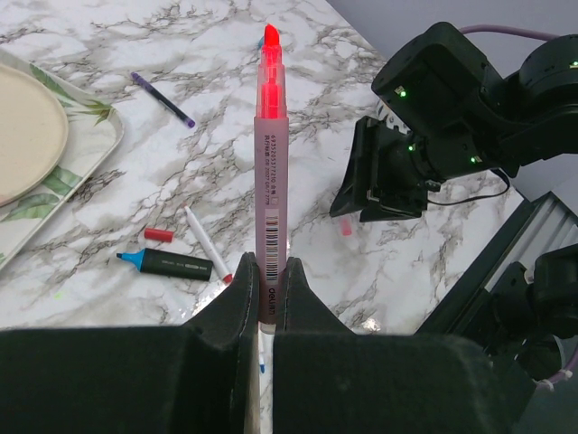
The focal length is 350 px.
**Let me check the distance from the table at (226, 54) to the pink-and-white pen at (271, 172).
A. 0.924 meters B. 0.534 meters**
B.

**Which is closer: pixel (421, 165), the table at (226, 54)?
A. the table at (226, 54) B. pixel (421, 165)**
B.

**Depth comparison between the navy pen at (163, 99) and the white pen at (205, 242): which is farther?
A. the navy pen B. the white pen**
A.

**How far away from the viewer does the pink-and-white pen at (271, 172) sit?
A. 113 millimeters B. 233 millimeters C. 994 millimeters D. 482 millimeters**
A.

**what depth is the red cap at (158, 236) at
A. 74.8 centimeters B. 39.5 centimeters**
B.

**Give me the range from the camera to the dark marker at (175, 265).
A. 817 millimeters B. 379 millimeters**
B.

